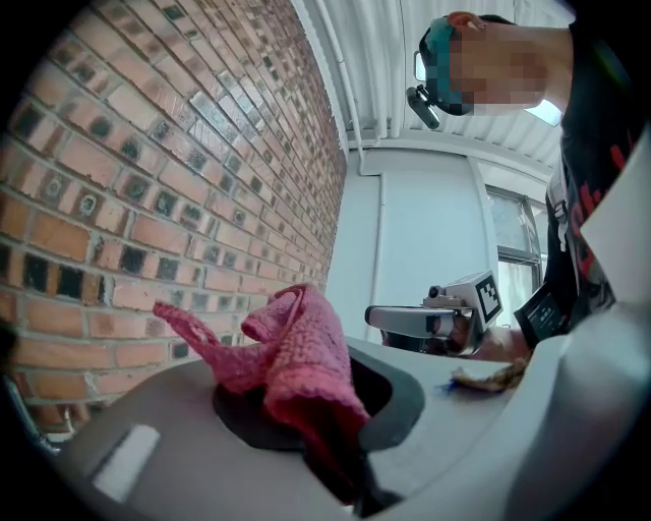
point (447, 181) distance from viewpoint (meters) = 1.17
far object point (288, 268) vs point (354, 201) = point (354, 201)
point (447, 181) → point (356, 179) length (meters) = 0.90
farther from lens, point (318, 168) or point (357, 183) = point (357, 183)
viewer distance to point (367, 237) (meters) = 1.26
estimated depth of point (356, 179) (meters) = 1.44
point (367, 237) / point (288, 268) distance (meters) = 0.80
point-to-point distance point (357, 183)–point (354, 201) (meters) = 0.22
